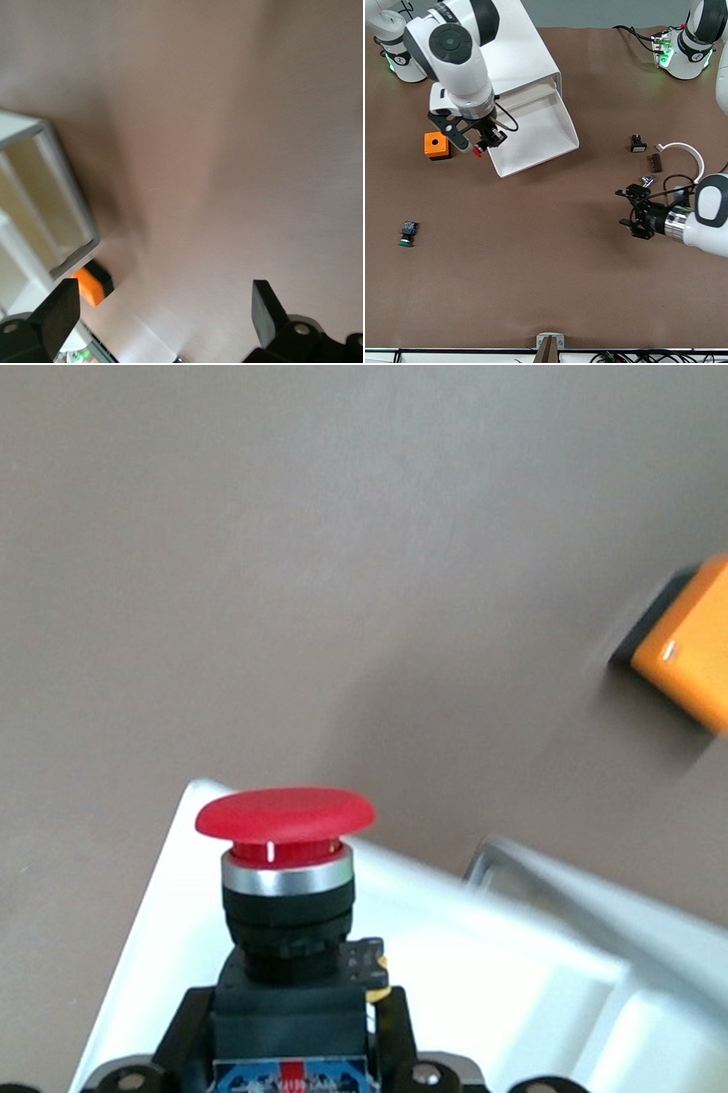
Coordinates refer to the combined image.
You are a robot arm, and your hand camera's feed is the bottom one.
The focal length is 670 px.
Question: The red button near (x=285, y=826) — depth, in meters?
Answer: roughly 0.144 m

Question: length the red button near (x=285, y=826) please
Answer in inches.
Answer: roughly 1.5 in

